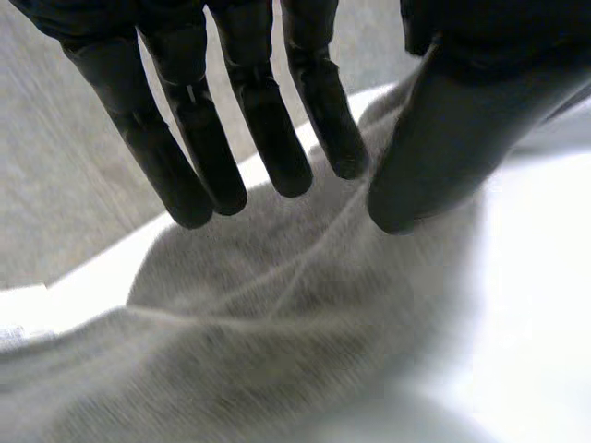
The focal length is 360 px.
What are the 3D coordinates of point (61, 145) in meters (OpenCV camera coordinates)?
(-0.384, -0.130, 0.588)

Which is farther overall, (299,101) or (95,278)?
(299,101)

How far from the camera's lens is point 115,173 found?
2.108 feet

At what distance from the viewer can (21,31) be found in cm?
54.2

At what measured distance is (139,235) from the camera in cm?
63.7

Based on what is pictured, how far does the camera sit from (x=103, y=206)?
0.636 meters

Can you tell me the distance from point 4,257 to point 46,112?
0.781 feet

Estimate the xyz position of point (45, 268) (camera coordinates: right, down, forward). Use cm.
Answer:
(-41.2, 7.2, 59.0)

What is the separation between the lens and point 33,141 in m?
0.565

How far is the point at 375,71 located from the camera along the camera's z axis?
3.361 feet

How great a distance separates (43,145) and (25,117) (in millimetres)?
46

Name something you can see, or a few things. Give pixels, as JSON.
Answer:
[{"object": "towel", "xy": [278, 315]}]

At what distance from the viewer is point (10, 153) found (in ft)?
1.801

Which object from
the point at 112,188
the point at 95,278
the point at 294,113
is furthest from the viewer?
the point at 294,113

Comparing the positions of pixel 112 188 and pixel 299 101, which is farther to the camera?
pixel 299 101

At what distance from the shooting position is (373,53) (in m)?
1.011

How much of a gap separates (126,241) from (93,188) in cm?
10.6

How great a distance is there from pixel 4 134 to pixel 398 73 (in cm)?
97.9
